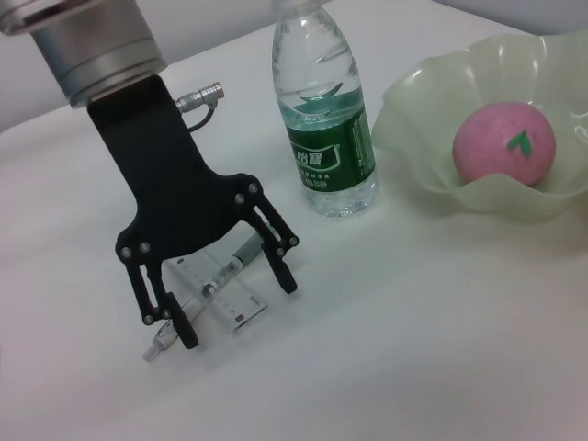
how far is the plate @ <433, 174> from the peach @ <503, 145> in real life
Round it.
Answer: It comes to 2 inches.
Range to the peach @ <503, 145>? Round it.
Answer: Depth: 15 inches.
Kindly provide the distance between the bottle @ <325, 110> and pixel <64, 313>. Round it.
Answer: The distance is about 10 inches.
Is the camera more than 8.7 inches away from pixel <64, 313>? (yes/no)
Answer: Yes.
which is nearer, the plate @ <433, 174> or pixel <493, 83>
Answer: The plate @ <433, 174> is closer.
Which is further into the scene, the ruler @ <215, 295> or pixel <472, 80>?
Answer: Pixel <472, 80> is the more distant one.
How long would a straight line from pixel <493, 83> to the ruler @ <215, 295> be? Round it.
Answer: About 12 inches apart.
